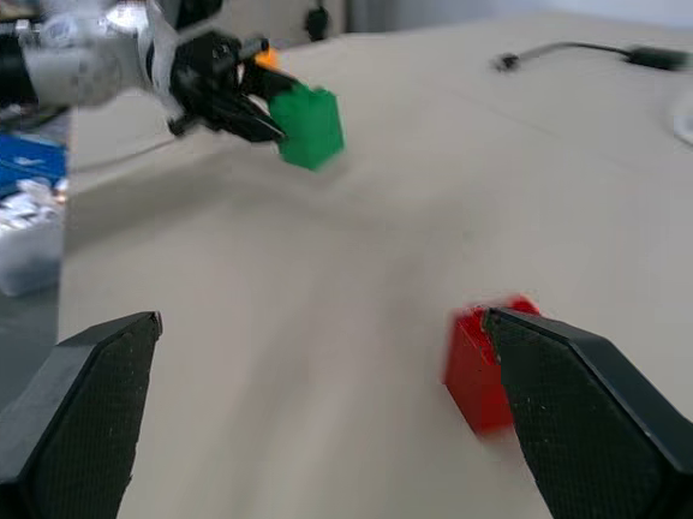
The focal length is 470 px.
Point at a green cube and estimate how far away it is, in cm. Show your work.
Pixel: (306, 114)
Edges: (298, 86), (318, 169)
Span in pixels = sqrt((318 - 298)**2 + (169 - 86)**2) = 85 px
Real span ~ 6.3 cm
Depth = focal length * real span / span in pixels = 470 * 6.3 / 85 = 34.8 cm
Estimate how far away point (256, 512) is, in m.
0.16
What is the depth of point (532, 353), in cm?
8.5
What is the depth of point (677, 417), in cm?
6.1
